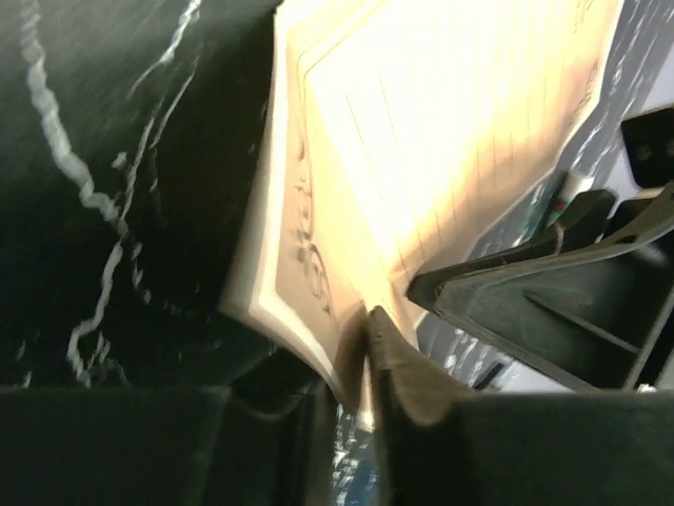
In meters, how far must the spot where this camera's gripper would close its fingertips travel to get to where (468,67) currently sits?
0.093

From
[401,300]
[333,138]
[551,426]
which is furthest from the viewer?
[401,300]

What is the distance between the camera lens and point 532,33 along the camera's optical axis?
0.180 m

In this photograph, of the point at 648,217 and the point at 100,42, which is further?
the point at 648,217

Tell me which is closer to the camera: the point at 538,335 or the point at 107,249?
the point at 107,249

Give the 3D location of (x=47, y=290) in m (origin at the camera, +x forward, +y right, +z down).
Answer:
(0.081, -0.050, 0.007)

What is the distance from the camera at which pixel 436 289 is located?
19.5 centimetres

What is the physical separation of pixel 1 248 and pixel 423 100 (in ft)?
0.389

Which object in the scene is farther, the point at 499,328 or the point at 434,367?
the point at 499,328

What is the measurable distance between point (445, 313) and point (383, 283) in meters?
0.027

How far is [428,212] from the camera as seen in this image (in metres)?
0.185

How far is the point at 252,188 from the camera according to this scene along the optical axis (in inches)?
4.22

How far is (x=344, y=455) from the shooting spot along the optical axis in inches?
9.80

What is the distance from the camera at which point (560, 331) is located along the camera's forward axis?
17.6 centimetres

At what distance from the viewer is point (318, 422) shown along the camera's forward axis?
0.080 meters

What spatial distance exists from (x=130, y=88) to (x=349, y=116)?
6.1cm

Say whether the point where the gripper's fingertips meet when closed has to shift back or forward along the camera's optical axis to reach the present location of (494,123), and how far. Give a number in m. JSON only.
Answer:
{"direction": "forward", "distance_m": 0.043}

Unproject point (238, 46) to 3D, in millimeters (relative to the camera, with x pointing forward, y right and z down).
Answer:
(88, -19, -39)

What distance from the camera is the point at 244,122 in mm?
97

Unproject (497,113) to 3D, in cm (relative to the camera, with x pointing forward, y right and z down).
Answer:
(19.0, 6.8, -5.9)

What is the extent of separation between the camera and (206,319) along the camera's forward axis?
116 mm

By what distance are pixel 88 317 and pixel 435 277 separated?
0.144 meters

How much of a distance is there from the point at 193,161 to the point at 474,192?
0.493 ft

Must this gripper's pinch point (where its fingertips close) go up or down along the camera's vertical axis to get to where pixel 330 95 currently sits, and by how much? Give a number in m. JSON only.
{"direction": "up", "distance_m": 0.059}

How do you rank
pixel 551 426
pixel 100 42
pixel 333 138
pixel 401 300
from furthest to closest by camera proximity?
1. pixel 401 300
2. pixel 333 138
3. pixel 100 42
4. pixel 551 426

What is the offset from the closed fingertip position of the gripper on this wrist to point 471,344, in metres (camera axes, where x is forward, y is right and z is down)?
(0.225, 0.107, 0.057)

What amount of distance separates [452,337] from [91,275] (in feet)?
0.875
